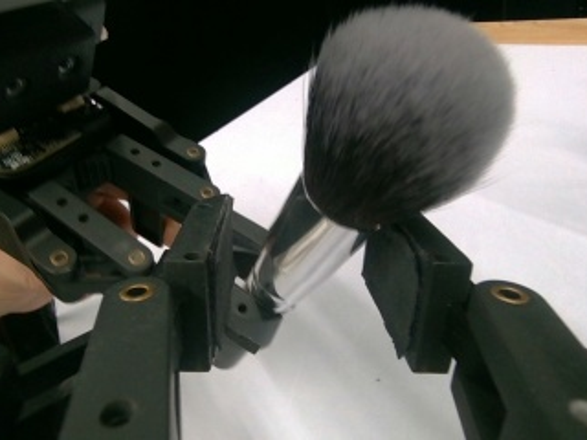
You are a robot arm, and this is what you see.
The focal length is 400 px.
Q: Find the depth of pixel (257,116). Reply in plain English.
A: The image puts pixel (257,116) at a depth of 50.4 centimetres.
Q: Where along the depth axis is pixel (118,200), counting from the camera? Reply in plain English.
A: From where the picture was taken, pixel (118,200) is about 17.3 centimetres away.
Q: Which is farther out, pixel (213,413) or pixel (243,87)? Reply in plain English.
A: Of pixel (213,413) and pixel (243,87), the camera is farther from pixel (243,87).
Q: Please give distance of pixel (545,87) from pixel (257,116). Reply in plain English.
A: Straight-line distance, pixel (545,87) to pixel (257,116): 30.3 centimetres.
Q: depth from camera for pixel (277,292)
Reply in plain English.
A: Seen from the camera, pixel (277,292) lies at a depth of 11.4 centimetres.
Q: What distance is pixel (448,281) from the camera at? Reply in plain English.
A: Relative to the camera, pixel (448,281) sits at a depth of 7.4 centimetres.
Q: Estimate, in the real 3D scene, the distance from pixel (448,281) to pixel (213,413). Reply in plain English.
A: In the real scene, pixel (448,281) and pixel (213,413) are separated by 18.0 centimetres, point to point.
Q: i need the depth for pixel (545,87)
Reply in plain English.
A: The distance between the lens and pixel (545,87) is 33.4 centimetres.
